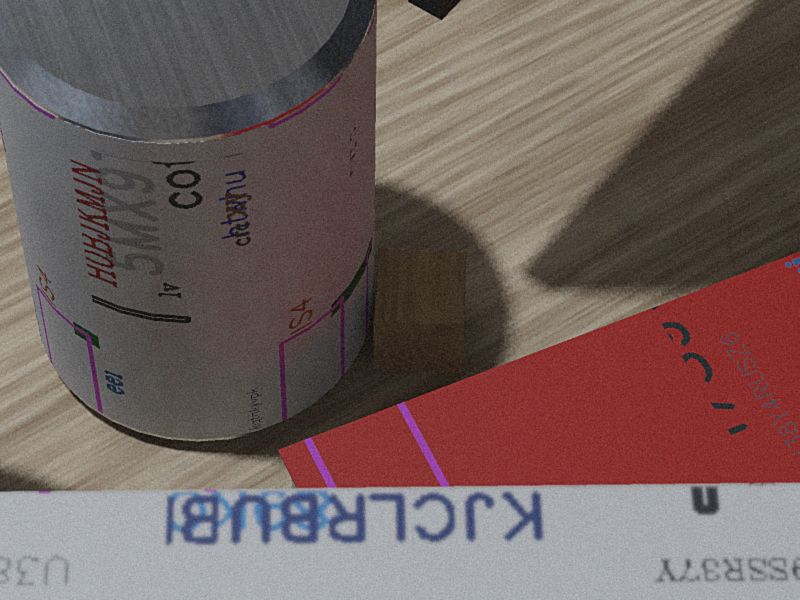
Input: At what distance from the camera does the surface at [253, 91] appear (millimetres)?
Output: approximately 428 mm
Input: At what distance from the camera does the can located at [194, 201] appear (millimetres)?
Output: approximately 442 mm
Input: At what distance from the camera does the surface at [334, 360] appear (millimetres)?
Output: approximately 510 mm
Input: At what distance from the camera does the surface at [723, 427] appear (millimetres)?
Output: approximately 492 mm
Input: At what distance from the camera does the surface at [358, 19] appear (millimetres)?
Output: approximately 441 mm
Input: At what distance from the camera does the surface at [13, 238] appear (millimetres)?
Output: approximately 545 mm
